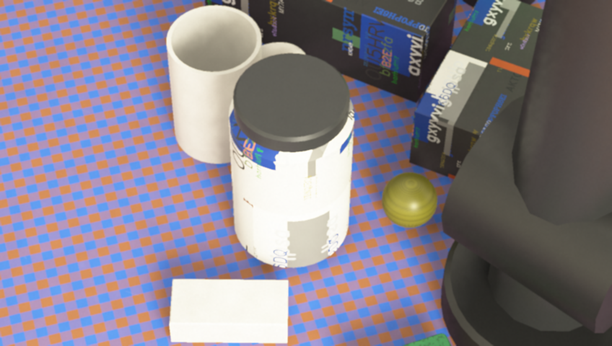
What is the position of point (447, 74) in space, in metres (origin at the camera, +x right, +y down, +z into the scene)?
(0.103, -0.072, 1.091)

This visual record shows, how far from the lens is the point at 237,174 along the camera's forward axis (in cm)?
100.3

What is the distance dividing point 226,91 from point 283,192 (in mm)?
107

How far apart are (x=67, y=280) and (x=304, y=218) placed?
0.583 feet

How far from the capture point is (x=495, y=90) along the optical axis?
1.08m

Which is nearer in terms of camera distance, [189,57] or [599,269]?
[599,269]

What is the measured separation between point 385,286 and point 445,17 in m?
0.22

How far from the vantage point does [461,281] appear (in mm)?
1011

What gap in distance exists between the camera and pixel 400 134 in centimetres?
113.4

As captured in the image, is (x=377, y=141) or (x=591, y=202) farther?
(x=377, y=141)

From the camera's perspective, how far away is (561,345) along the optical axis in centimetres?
98.1

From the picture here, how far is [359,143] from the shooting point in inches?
44.44

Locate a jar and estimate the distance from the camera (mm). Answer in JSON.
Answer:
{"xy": [291, 159], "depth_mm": 958}

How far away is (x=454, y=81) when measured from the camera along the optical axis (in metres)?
1.09

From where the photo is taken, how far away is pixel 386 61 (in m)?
1.13

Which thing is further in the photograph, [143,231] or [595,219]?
[143,231]

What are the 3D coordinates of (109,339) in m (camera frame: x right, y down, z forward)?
(-0.134, 0.113, 1.022)

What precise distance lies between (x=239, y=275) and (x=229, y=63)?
0.17 m

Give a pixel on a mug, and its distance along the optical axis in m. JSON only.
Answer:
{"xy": [207, 91], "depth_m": 1.051}
